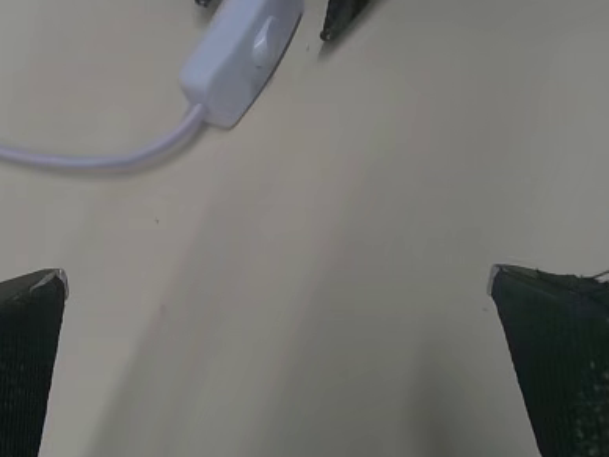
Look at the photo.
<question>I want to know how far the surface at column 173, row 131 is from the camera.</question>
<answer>Approx. 0.196 meters</answer>
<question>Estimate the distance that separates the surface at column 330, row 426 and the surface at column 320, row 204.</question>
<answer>Approx. 0.063 meters</answer>
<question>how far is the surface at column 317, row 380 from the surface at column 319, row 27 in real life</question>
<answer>Approx. 0.122 meters</answer>
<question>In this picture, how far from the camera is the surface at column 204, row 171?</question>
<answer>Approx. 0.195 meters</answer>
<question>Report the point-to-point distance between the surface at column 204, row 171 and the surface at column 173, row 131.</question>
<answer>Approx. 0.017 meters</answer>
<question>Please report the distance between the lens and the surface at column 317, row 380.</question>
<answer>Approx. 0.161 meters</answer>
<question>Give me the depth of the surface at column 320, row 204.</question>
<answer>Approx. 0.184 meters</answer>
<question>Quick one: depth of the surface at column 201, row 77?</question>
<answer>Approx. 0.183 meters</answer>
